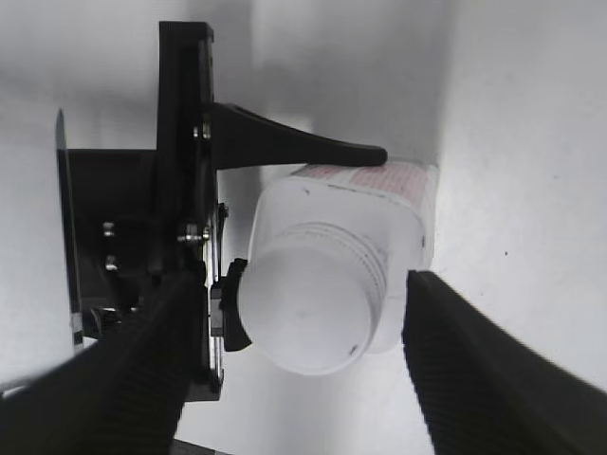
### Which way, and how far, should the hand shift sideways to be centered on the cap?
0.2 centimeters right

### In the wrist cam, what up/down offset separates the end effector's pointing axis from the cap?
0.1 centimeters down

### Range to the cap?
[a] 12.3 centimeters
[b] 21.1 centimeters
a

